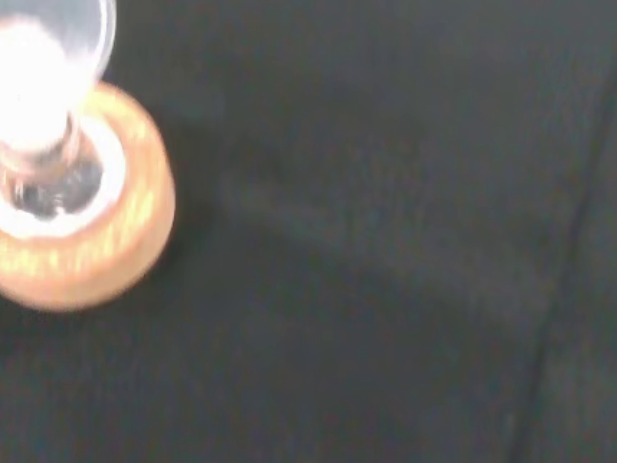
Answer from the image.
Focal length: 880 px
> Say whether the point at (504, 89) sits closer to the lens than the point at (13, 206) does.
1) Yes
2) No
2)
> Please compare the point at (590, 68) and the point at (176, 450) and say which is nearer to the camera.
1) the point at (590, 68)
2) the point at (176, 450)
2)
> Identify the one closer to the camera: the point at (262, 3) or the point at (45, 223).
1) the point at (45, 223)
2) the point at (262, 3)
1)
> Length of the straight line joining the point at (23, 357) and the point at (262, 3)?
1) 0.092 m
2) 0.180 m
2)
